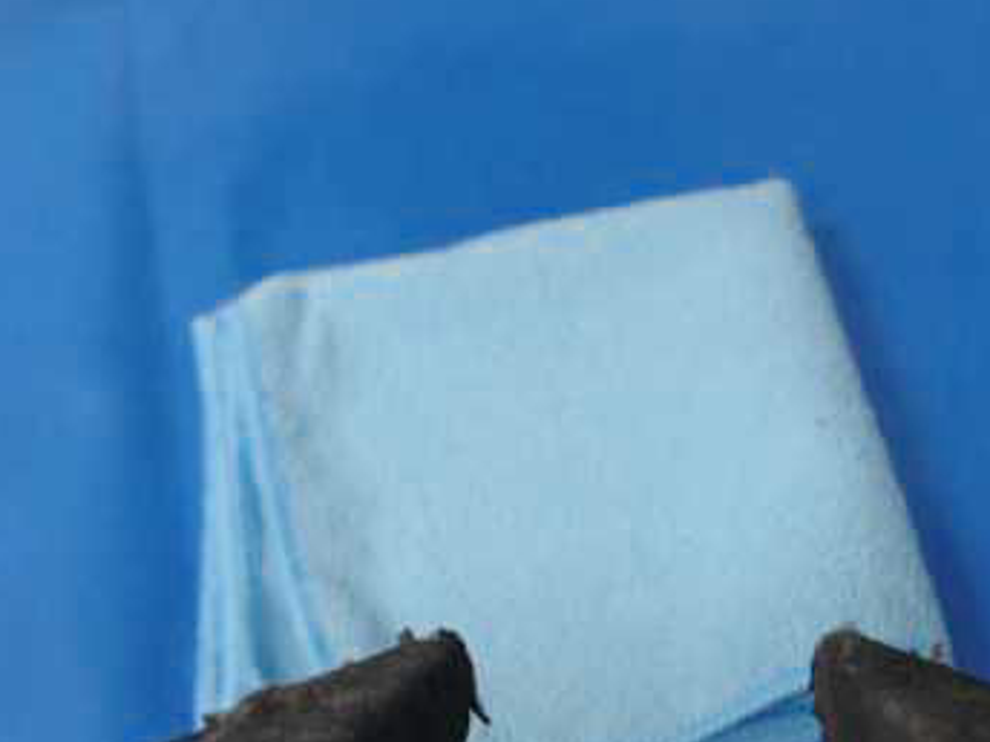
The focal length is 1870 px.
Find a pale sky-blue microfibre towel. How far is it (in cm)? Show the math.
Location: (577, 444)
Edges: (202, 581), (881, 443)
Apparent size = sqrt((881 - 202)**2 + (581 - 443)**2) = 693 px
True size ~ 14.8 cm
Depth = focal length * true size / apparent size = 1870 * 14.8 / 693 = 39.9 cm
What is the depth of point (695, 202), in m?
0.444
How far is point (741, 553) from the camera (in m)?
0.383
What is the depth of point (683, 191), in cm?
46.0
